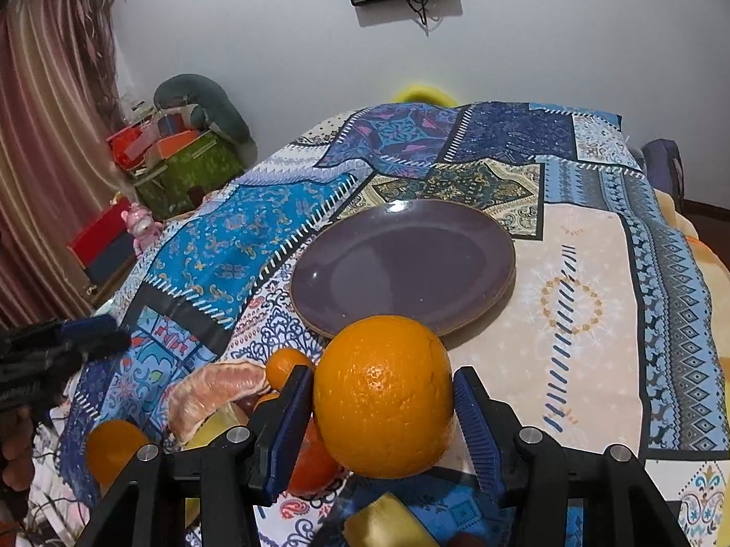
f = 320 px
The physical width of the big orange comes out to 2 inches.
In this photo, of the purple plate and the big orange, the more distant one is the purple plate.
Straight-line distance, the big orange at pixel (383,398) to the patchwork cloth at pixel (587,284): 8 inches.
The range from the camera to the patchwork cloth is 9 inches.
